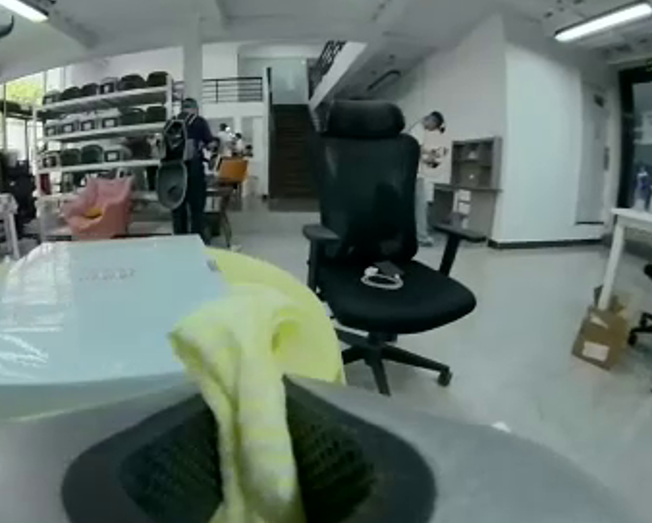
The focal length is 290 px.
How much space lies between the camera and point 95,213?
8.022 feet

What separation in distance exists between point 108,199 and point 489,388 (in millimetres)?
3546

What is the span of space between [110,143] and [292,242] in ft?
8.78

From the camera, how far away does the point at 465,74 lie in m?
3.32

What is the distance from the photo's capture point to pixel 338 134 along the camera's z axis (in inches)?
47.06

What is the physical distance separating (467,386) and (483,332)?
550 millimetres

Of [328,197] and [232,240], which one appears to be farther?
[232,240]

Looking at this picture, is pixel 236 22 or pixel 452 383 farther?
pixel 236 22

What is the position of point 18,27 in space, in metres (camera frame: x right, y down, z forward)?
(-3.365, -2.665, 1.473)

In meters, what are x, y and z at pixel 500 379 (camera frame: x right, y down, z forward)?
(0.853, 0.567, 1.332)

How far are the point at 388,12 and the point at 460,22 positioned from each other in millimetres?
1010

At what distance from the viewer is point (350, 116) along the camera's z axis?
3.870ft

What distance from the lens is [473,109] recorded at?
337.6 cm

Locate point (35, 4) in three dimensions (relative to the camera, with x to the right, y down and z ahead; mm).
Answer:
(-2414, -2255, 1126)

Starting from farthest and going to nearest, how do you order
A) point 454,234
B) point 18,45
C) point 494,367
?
point 18,45 > point 494,367 > point 454,234

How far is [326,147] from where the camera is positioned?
1172mm

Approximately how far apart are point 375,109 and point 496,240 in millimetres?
2967

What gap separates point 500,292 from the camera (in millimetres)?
2298

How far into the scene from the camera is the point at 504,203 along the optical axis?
3.27 meters

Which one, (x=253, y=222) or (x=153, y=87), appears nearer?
(x=153, y=87)

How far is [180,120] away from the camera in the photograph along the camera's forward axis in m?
2.23

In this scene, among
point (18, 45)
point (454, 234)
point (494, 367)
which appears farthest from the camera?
point (18, 45)

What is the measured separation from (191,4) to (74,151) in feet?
7.63
